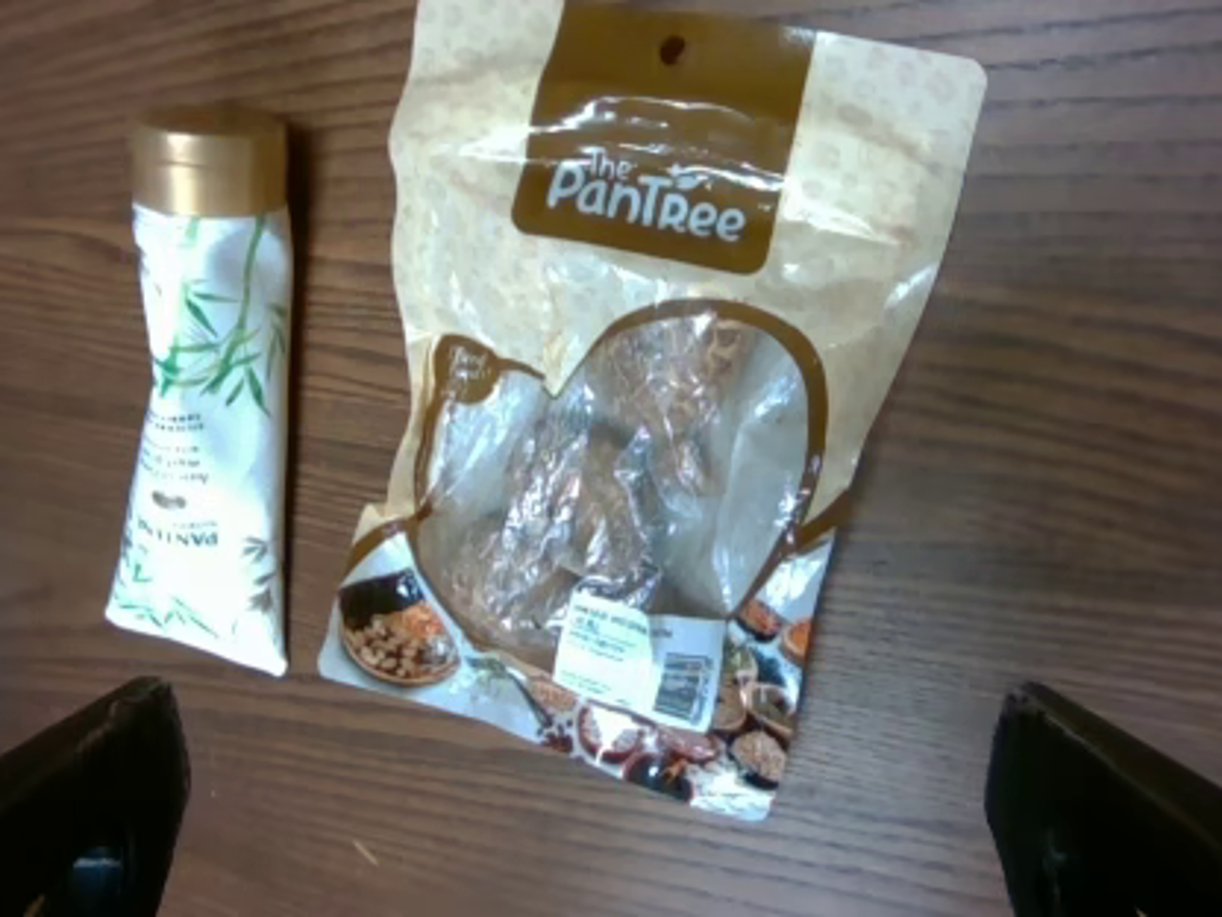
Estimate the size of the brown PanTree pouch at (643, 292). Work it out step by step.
Actual size ≈ 22.6 cm
Endpoints: (537, 742), (708, 19)
Size in pixels = sqrt((708 - 537)^2 + (742 - 19)^2) = 743 px
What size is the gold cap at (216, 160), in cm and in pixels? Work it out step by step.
Actual size ≈ 4.5 cm
Endpoints: (133, 160), (286, 160)
Size in pixels = 286 - 133 = 153 px
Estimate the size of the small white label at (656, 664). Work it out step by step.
Actual size ≈ 4.8 cm
Endpoints: (559, 644), (714, 677)
Size in pixels = sqrt((714 - 559)^2 + (677 - 644)^2) = 158 px
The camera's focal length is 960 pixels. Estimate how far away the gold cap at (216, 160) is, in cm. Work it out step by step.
Depth = focal length * actual size / size in pixels = 960 * 4.5 / 153 = 28.2 cm
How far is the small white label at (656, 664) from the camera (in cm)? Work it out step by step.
Depth = focal length * actual size / size in pixels = 960 * 4.8 / 158 = 29.2 cm
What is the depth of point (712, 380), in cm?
26.3
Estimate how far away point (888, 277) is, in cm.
25.1
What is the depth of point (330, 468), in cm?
34.9
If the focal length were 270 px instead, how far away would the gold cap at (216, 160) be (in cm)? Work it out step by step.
Depth = focal length * actual size / size in pixels = 270 * 4.5 / 153 = 7.9 cm
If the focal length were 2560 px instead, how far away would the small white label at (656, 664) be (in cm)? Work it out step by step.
Depth = focal length * actual size / size in pixels = 2560 * 4.8 / 158 = 77.8 cm
